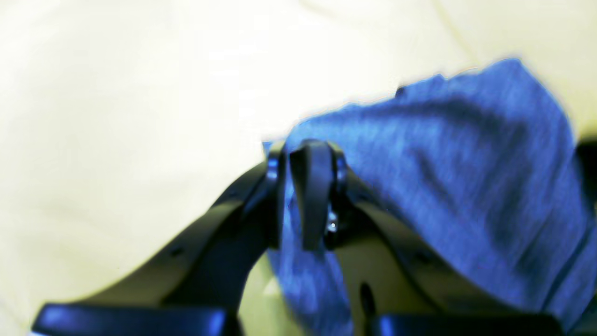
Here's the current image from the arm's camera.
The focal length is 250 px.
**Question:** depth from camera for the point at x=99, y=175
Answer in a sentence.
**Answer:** The depth is 21.9 cm.

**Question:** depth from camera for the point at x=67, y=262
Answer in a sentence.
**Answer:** The depth is 20.5 cm.

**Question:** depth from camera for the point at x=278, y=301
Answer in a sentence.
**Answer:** The depth is 18.7 cm.

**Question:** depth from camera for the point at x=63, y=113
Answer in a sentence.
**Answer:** The depth is 23.5 cm.

